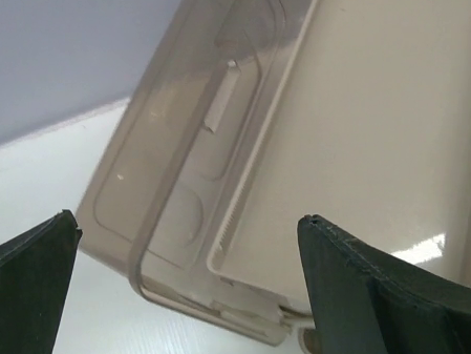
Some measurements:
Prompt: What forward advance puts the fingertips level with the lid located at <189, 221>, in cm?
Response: The approach depth from the fingertips to the lid located at <189, 221> is about 10.6 cm.

